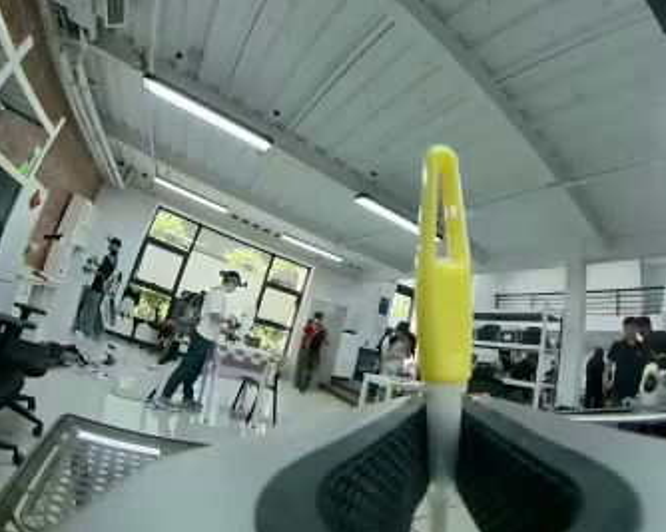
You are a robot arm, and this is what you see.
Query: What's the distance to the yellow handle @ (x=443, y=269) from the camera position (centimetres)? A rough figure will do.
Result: approximately 10 cm
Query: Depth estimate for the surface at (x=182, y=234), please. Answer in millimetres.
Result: approximately 6286 mm
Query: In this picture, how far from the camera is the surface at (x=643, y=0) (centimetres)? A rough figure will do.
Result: approximately 63 cm
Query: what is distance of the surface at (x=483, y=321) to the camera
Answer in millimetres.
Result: approximately 3933 mm
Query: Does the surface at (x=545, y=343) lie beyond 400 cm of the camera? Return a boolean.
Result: false
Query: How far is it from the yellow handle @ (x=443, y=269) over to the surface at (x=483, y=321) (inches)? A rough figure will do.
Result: approximately 175 in
